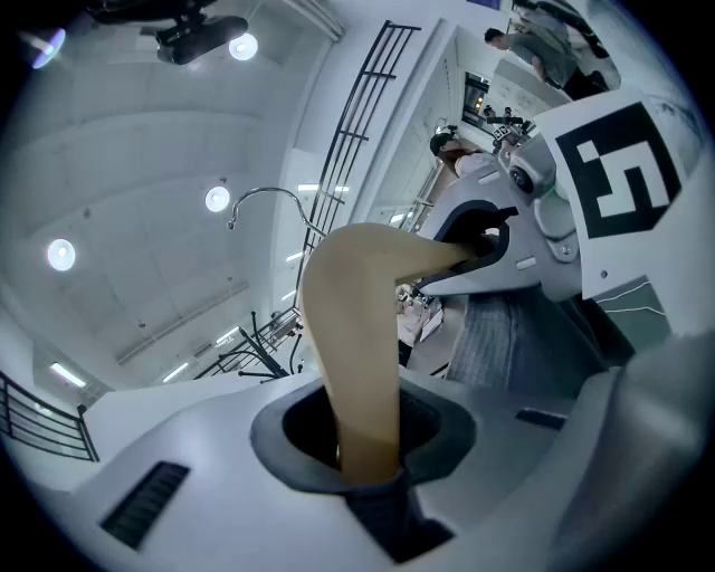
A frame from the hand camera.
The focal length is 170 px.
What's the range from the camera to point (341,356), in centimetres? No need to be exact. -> Approximately 8 cm.
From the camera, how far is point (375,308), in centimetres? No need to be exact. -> I'd say 9 cm.
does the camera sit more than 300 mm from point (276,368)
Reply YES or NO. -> YES.
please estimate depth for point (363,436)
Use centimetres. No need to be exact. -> Point (363,436) sits about 7 cm away.
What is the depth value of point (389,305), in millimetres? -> I'd estimate 87 mm.
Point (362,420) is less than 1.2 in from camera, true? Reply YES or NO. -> NO.
